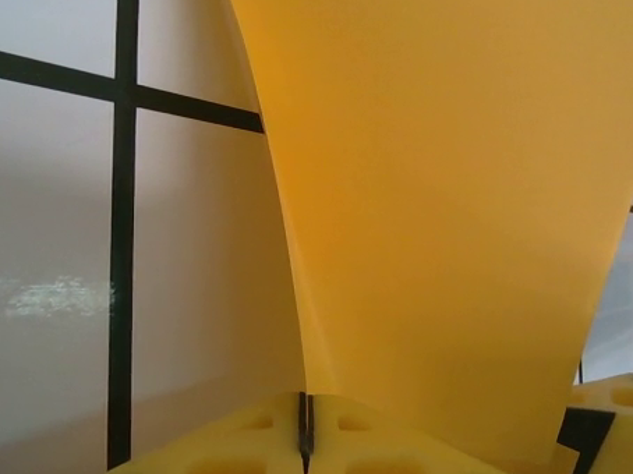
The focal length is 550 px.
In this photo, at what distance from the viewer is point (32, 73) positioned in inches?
3.11

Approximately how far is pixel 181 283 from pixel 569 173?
0.269 feet

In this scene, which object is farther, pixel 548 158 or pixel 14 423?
pixel 548 158

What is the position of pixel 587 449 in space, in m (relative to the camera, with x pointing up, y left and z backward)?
(-0.047, -0.060, -0.125)

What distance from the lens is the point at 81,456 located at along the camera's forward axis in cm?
8.2

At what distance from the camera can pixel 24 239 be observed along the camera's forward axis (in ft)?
0.25

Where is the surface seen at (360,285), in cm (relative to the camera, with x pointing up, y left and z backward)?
(-1.0, -0.9, -11.9)

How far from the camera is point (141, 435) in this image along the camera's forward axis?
8.9 centimetres

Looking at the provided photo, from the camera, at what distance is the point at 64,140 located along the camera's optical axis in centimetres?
8.2

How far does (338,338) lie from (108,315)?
0.05 meters

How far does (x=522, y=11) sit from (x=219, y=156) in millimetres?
66

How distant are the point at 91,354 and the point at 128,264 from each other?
1.5 centimetres

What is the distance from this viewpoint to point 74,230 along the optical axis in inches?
3.26

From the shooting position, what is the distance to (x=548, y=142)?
114mm

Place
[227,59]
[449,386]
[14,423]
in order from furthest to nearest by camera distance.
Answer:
[449,386] > [227,59] > [14,423]

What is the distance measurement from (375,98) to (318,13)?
0.065 feet

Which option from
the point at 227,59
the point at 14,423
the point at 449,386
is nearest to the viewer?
the point at 14,423

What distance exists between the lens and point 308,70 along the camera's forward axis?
0.357ft

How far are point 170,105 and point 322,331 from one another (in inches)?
2.22

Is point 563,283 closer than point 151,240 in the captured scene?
No

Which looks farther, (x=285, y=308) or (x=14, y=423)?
(x=285, y=308)

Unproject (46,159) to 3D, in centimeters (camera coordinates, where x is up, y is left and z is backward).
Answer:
(1.1, 4.0, -8.0)

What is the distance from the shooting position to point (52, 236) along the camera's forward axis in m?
0.08
